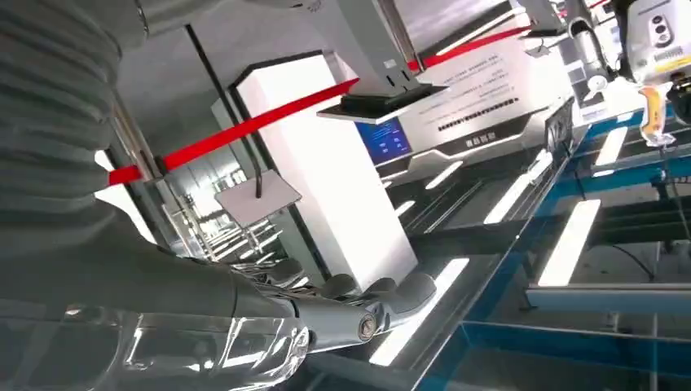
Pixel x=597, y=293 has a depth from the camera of 2.07 m.
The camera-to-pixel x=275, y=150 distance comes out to 3.51 m.
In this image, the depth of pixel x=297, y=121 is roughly 3.38 m.
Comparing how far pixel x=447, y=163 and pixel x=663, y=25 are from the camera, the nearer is pixel x=663, y=25.
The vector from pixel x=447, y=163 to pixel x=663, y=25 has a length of 4.37 m.
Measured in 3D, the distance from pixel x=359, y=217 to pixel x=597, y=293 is 2.05 m.
